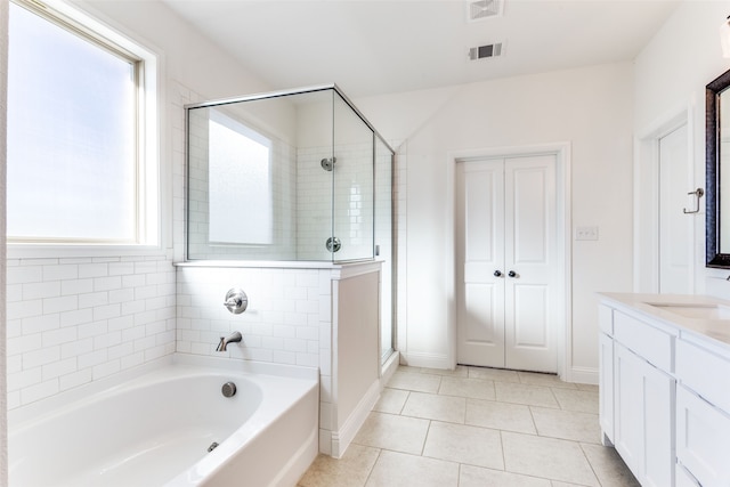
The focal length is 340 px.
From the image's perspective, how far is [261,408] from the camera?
5.15 ft

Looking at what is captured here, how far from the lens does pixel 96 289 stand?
1.68 metres

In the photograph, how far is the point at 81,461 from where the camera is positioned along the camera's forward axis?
149 centimetres

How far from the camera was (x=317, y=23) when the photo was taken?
2.29m

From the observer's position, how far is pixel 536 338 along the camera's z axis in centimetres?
306

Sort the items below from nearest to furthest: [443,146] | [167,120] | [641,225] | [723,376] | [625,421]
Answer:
[723,376] → [625,421] → [167,120] → [641,225] → [443,146]

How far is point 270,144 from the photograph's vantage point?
271 centimetres

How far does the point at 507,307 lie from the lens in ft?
10.2

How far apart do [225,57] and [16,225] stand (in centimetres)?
179

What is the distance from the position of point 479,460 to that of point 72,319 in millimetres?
2124

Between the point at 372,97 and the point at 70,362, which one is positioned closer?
the point at 70,362

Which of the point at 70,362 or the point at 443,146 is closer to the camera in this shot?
the point at 70,362

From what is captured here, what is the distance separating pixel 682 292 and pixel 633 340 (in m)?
1.12

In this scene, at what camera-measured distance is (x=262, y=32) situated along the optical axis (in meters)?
2.38

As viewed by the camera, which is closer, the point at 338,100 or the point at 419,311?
the point at 338,100

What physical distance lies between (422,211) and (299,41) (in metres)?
1.71

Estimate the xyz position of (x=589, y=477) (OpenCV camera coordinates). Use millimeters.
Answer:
(1085, 1131, 1654)

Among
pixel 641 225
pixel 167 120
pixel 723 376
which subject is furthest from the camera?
pixel 641 225

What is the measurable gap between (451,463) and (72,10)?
2871 millimetres

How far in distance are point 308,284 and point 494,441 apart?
4.60ft

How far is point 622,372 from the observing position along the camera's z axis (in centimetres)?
162

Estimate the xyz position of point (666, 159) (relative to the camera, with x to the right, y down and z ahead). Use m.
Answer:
(2.15, -0.60, 2.44)

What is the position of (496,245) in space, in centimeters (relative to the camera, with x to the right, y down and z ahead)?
(121, 2, 314)
